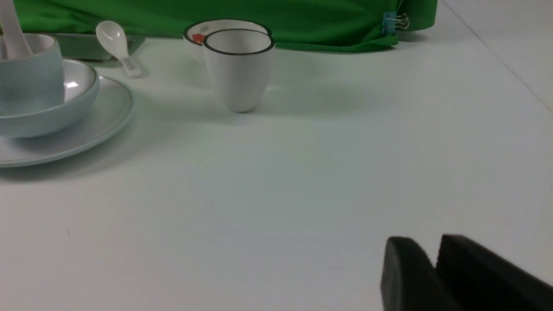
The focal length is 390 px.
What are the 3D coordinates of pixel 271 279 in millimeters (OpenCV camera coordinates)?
(-10, 82, 273)

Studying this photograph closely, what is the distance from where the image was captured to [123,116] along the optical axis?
399 mm

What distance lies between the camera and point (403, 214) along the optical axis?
33.2 centimetres

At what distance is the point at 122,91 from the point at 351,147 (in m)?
0.262

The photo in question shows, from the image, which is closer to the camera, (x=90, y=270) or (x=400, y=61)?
(x=90, y=270)

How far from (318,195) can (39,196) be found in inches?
9.27

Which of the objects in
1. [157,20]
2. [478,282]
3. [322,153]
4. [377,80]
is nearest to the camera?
[478,282]

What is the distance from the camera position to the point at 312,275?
10.93 inches

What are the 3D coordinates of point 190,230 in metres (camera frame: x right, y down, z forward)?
(-0.073, 0.053, 0.306)

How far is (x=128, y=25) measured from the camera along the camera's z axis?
2.025 ft

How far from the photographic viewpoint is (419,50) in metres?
0.638

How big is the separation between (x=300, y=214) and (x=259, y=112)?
0.563 ft

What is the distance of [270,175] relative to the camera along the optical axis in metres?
0.366

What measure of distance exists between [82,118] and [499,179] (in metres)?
0.410

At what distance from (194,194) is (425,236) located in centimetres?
19.4

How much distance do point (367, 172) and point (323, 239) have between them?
10.1 centimetres

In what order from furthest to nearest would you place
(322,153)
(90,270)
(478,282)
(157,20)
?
(157,20) > (322,153) > (90,270) > (478,282)

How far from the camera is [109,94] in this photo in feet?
1.452

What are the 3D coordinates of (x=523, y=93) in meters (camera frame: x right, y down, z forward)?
(0.319, -0.092, 0.526)

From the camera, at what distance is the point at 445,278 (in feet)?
0.348

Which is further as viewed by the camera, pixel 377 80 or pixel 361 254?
pixel 377 80

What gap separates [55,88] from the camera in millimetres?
368

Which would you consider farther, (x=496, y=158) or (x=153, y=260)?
(x=496, y=158)
